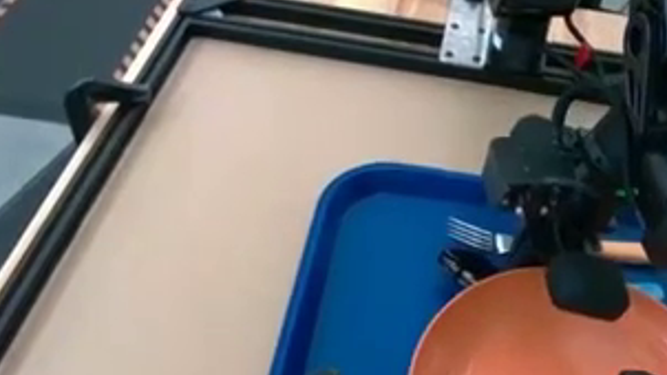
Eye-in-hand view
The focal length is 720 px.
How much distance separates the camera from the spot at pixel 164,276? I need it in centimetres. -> 66.6 centimetres.
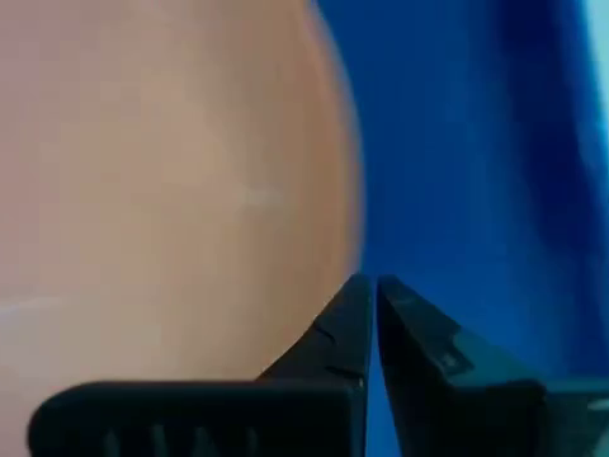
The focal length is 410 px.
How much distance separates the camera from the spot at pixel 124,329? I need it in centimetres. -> 15.4 centimetres.
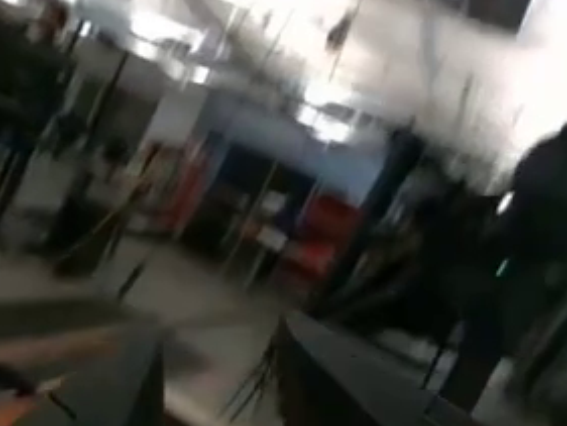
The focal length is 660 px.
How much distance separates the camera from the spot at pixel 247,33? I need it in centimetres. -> 497.0 centimetres.
